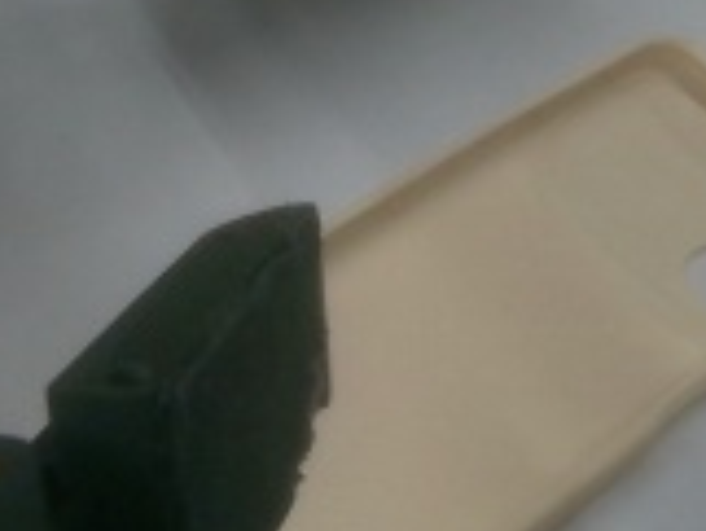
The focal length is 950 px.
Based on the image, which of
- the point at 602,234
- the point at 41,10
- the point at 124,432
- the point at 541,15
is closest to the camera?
the point at 124,432

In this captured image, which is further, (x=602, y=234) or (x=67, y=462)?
(x=602, y=234)

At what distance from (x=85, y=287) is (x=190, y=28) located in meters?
0.082

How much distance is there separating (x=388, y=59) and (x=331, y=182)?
4.2 centimetres

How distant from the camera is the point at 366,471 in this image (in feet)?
0.631

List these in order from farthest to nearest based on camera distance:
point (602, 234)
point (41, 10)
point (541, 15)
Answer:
point (41, 10) → point (541, 15) → point (602, 234)

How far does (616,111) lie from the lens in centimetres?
22.8

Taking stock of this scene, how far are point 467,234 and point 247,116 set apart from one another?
69mm

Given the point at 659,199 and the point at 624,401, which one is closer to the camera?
the point at 624,401

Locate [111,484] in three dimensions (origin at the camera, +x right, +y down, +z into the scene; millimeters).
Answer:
(-16, 15, 71)

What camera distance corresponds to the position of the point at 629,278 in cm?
20.4

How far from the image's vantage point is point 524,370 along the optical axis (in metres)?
0.197

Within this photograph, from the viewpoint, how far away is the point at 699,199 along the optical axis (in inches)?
8.32

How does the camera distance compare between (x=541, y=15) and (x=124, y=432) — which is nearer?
(x=124, y=432)

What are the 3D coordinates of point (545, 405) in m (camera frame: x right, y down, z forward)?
(0.039, 0.029, 0.192)

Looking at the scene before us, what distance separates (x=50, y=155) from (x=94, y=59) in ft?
0.107

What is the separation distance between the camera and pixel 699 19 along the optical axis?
0.802 ft

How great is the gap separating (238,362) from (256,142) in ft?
0.560

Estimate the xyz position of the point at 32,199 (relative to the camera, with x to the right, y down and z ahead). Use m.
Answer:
(-0.074, -0.016, 0.247)

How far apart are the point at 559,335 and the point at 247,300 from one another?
5.07 inches

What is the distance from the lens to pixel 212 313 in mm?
80

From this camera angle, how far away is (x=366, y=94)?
9.77 inches

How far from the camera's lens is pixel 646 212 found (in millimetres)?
212
